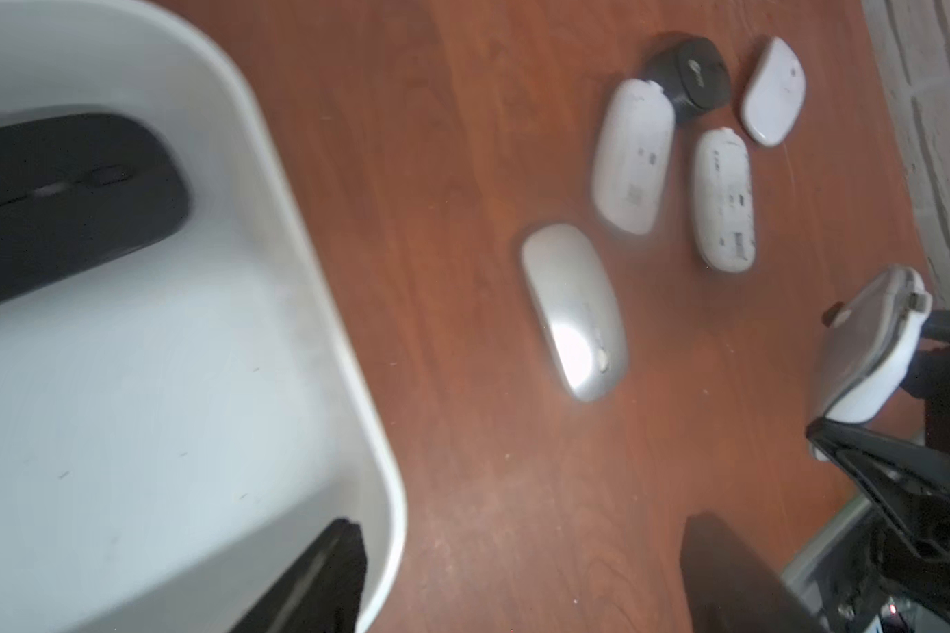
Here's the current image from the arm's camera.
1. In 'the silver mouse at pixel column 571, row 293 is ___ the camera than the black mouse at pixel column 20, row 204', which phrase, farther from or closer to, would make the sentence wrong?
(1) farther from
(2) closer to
2
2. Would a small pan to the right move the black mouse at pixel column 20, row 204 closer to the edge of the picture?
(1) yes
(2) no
1
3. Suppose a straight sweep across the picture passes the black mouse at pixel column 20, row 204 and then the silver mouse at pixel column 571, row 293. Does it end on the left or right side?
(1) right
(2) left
1
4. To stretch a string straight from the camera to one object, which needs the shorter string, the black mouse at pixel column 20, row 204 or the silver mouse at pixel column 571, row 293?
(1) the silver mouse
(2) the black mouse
2
